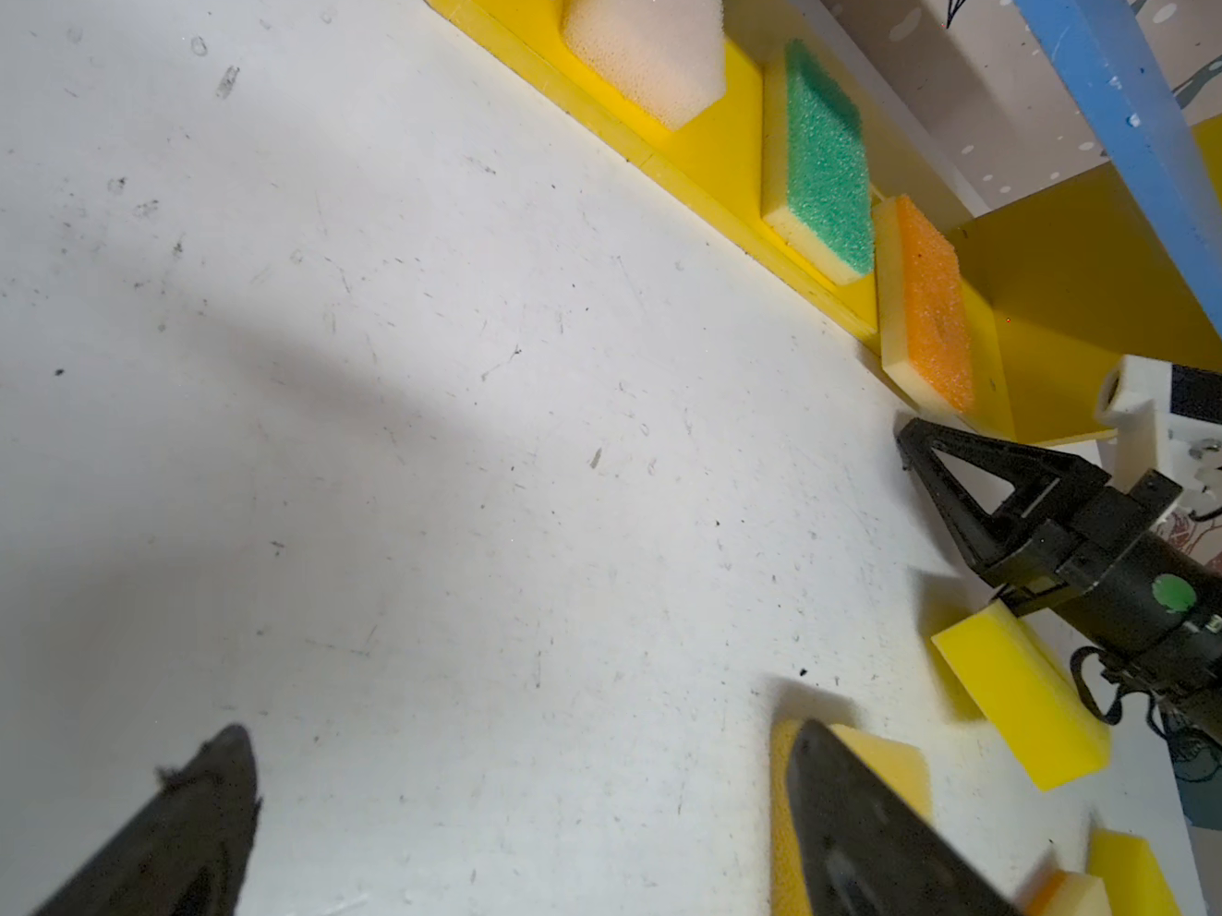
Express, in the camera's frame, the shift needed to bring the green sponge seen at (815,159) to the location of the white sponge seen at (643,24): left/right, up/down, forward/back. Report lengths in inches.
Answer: left by 4.1, up by 0.9, back by 3.1
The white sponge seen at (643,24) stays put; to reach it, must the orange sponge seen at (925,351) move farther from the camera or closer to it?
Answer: closer
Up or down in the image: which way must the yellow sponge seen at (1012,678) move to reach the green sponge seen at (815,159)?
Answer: up
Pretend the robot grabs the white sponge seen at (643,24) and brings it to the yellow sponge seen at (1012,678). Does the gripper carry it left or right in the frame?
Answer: right
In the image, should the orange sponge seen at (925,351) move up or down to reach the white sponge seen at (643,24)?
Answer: up
